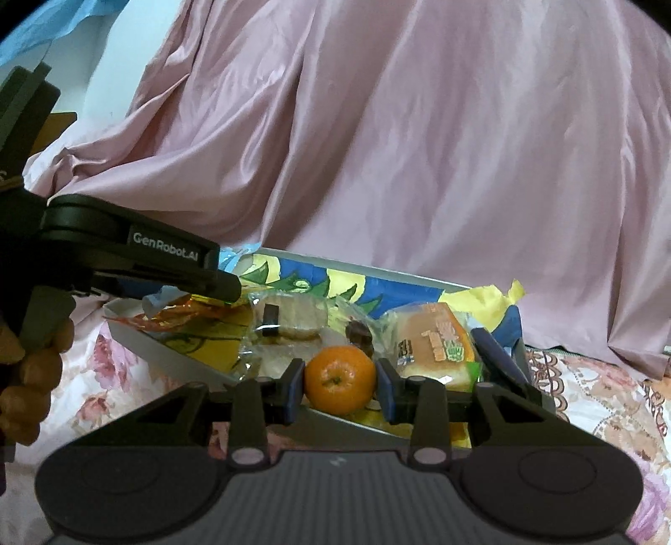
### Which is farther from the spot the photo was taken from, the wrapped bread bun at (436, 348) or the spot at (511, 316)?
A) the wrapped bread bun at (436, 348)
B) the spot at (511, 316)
B) the spot at (511, 316)

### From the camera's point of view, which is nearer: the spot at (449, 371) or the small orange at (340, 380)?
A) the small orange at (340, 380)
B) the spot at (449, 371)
A) the small orange at (340, 380)

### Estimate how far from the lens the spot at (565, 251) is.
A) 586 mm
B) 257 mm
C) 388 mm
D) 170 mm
C) 388 mm

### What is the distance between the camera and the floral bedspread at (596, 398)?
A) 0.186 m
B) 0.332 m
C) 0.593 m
A) 0.186 m

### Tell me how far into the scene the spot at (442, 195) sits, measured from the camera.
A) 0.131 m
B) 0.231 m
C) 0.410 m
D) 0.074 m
C) 0.410 m

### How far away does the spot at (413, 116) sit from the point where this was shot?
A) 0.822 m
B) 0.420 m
B) 0.420 m

